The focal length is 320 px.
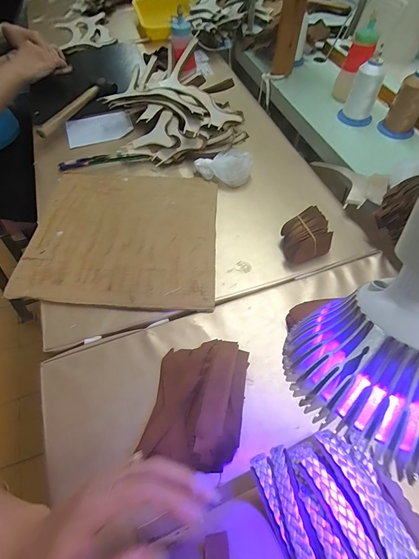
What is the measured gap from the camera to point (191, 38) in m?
0.687

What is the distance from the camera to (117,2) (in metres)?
0.939

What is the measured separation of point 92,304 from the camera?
457 millimetres

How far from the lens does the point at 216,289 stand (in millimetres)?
476

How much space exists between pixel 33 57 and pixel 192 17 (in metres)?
0.390

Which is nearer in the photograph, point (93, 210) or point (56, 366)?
point (56, 366)

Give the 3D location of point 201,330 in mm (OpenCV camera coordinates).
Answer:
(-11, 69, 432)

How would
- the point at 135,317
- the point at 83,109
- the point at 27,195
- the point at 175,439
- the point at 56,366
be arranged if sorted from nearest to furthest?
the point at 175,439, the point at 56,366, the point at 135,317, the point at 83,109, the point at 27,195

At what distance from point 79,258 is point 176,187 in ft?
0.724

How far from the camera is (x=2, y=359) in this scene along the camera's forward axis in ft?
3.668

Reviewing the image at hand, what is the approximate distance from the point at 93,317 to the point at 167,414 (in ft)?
0.591

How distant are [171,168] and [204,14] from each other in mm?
486

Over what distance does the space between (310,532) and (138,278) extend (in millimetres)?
358

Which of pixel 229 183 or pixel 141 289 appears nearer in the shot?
pixel 141 289

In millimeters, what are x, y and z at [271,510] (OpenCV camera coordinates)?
(47, 176, 242)

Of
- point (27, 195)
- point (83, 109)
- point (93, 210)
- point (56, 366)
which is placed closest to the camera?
point (56, 366)

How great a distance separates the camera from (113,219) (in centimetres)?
54.8

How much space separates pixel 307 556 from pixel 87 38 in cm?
111.7

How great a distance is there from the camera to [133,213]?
1.828 feet

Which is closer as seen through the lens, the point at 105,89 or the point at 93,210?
the point at 93,210

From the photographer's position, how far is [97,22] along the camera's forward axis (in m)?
0.910

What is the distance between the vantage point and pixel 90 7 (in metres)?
0.914

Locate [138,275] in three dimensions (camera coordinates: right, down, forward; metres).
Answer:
(-0.107, -0.006, 0.480)
